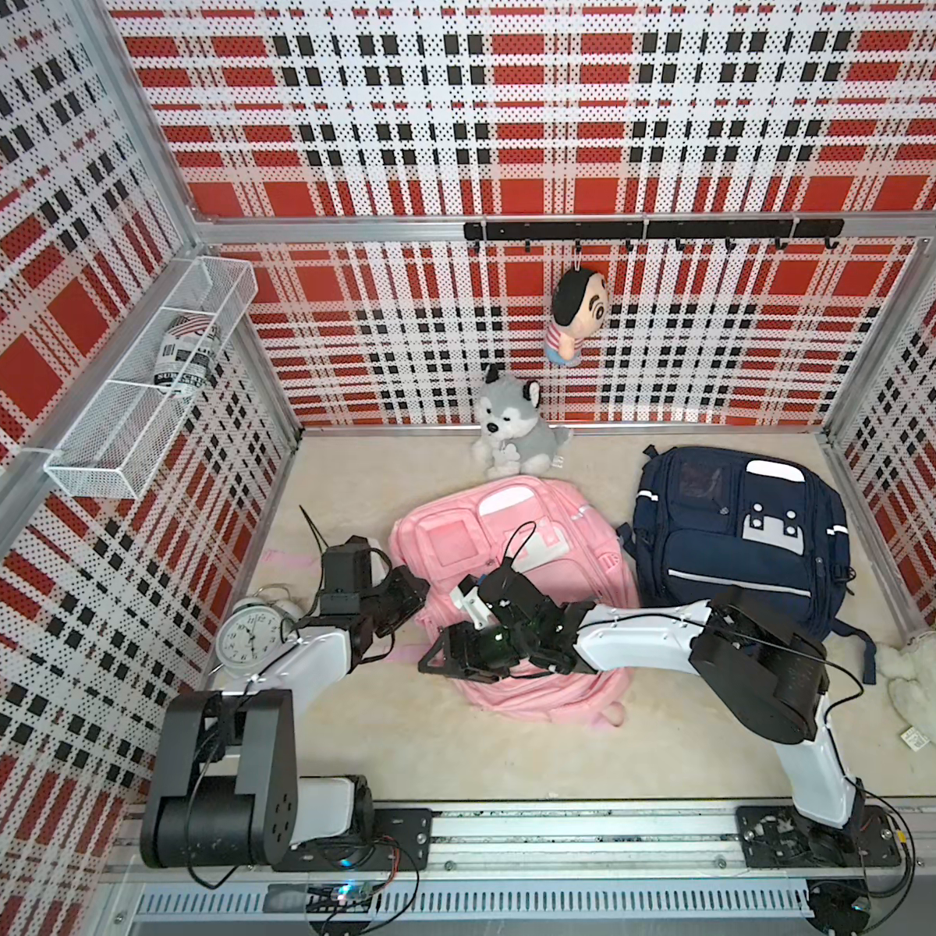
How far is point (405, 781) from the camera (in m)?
0.800
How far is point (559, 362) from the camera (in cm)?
101.8
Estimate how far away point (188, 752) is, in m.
0.436
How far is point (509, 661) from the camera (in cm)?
76.3
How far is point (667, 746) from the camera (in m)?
0.847
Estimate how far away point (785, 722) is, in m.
0.495
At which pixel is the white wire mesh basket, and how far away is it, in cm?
(115, 444), 70.2 cm
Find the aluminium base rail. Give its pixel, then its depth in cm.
(667, 838), 76.0 cm
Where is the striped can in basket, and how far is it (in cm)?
(186, 358), 74.8 cm
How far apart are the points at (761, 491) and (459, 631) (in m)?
0.633
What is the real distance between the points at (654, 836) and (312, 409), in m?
1.023
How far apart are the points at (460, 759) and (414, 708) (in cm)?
10.3
